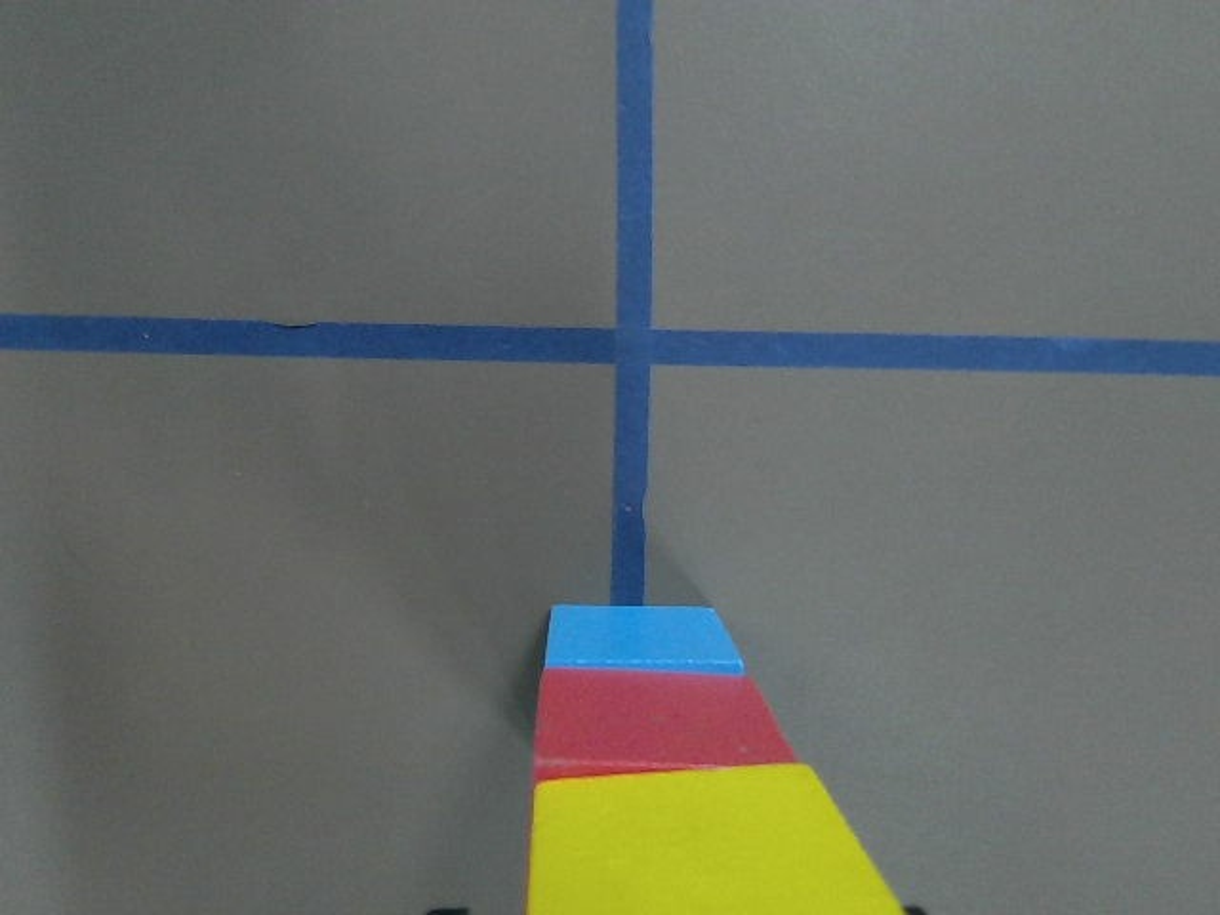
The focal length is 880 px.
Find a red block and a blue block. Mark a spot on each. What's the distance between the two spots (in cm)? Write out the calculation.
Red block: pixel (607, 723), depth ≈ 18.9 cm
Blue block: pixel (668, 639), depth ≈ 23.4 cm
Offset across the image ≈ 1.8 cm
Depth offset = 23.4 - 18.9 = 4.5 cm
Distance = √(offset across the image² + depth offset²) = √(1.8² + 4.5²) = 4.8 cm
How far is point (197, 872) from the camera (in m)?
0.272
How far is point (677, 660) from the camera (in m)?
0.217
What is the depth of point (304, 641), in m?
0.265
